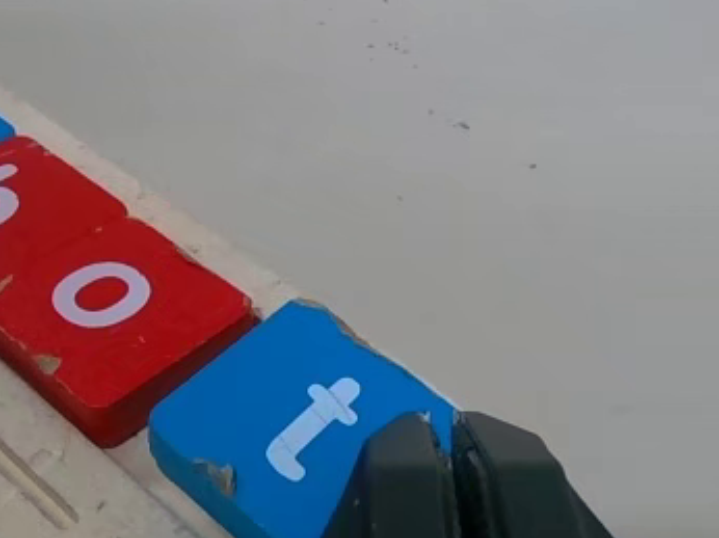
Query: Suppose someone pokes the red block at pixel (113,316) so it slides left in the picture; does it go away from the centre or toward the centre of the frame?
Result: Away from the centre.
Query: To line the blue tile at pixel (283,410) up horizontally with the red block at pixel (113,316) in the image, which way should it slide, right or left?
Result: Left.
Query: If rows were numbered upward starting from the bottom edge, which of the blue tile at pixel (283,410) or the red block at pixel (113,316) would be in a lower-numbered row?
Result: The blue tile.
